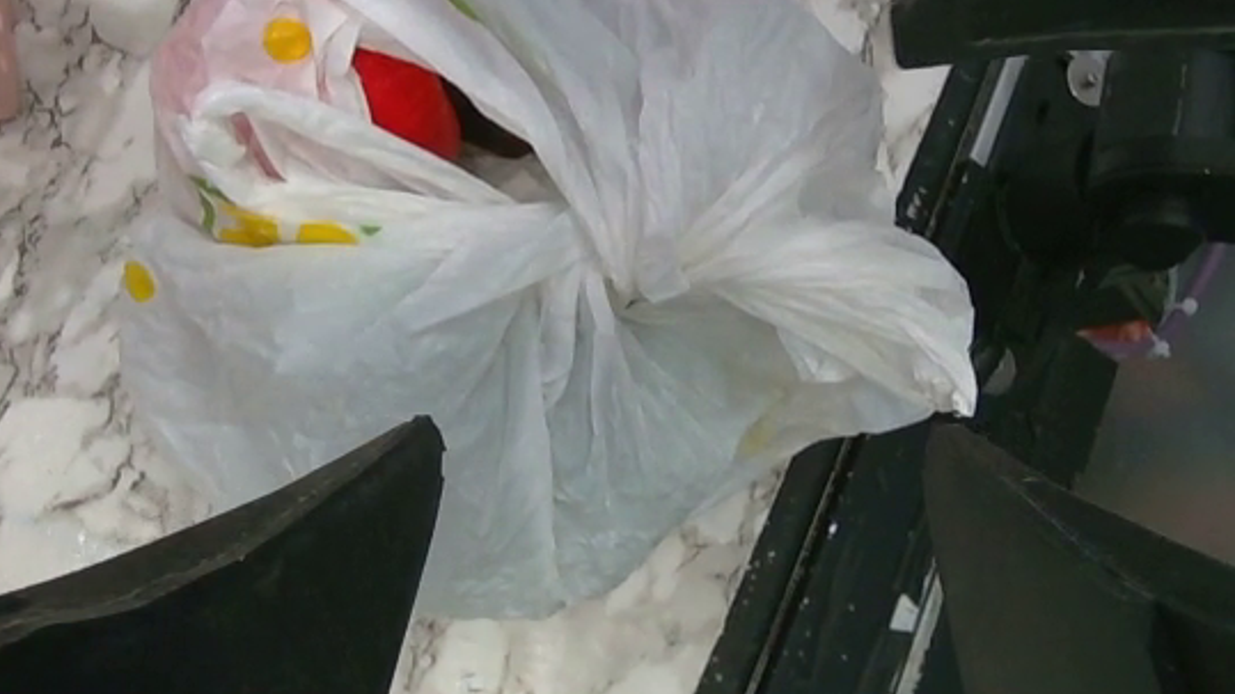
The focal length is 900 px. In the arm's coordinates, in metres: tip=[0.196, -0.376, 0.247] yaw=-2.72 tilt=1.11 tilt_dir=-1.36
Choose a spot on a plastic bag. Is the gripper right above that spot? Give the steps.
Plastic bag: pixel (704, 303)
Going straight down, the gripper lands at: (553, 473)
Offset right in the image ≈ 0.042 m
Offset up in the image ≈ 0.049 m
Image right, in the arm's axes = (cos(yaw), sin(yaw)) = (cos(-2.72), sin(-2.72)) = (-0.912, -0.409)
Image up, in the arm's axes = (-sin(yaw), cos(yaw)) = (0.409, -0.912)
Move = offset right · image right + offset up · image up = 0.042 · (-0.912, -0.409) + 0.049 · (0.409, -0.912) = (-0.018, -0.062) m
Target = tip + move = (0.196, -0.376) + (-0.018, -0.062) = (0.178, -0.438) m
Length of the move = √((-0.018)² + (-0.062)²) = 0.065 m
Lined up (within 0.02 m)? 0.065 ≥ 0.02, so no
